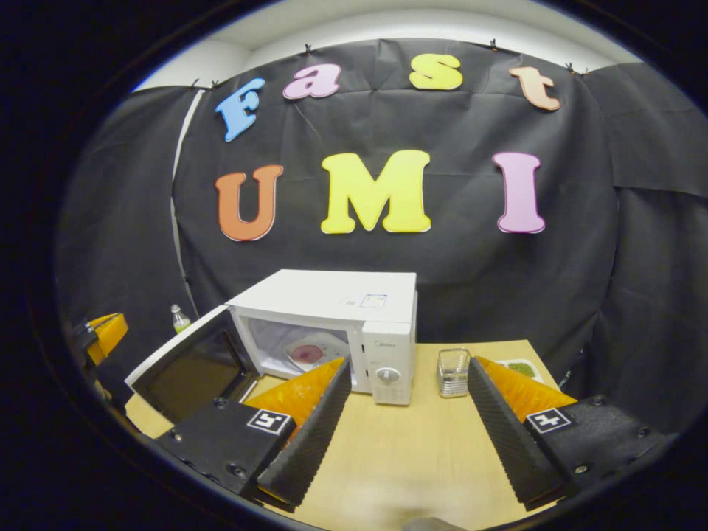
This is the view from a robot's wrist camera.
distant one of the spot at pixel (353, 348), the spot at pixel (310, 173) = The spot at pixel (310, 173)
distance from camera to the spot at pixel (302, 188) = 30 inches
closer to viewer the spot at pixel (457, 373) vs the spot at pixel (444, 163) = The spot at pixel (457, 373)
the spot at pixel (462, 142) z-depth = 24 inches
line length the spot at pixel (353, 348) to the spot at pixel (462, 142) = 29 inches
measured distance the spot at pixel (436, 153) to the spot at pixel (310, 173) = 17 inches
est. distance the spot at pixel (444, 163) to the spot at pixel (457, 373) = 27 inches
